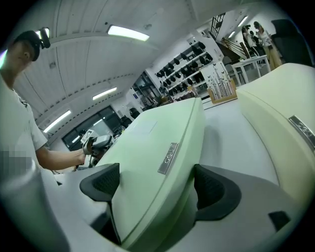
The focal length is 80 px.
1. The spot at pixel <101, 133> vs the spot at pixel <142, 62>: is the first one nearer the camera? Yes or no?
No
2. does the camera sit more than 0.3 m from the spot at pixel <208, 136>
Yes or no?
No
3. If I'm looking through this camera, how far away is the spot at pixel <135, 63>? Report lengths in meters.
2.73 m
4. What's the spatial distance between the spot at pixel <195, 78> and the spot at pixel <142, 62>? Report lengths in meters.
2.54 m
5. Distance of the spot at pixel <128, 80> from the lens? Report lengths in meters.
3.72 m
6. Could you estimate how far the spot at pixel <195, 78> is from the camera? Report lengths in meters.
2.29 m
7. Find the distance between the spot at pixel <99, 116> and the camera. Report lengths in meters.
3.86 m
